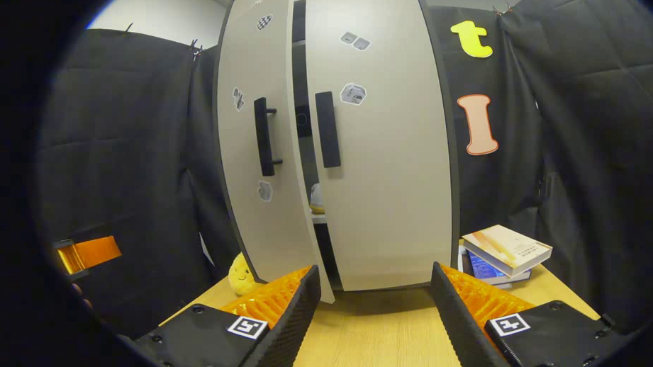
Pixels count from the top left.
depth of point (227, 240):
1056 mm.
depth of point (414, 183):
373 mm.
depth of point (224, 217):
1038 mm.
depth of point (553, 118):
550 mm.
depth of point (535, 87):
607 mm.
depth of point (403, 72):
329 mm.
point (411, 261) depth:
416 mm.
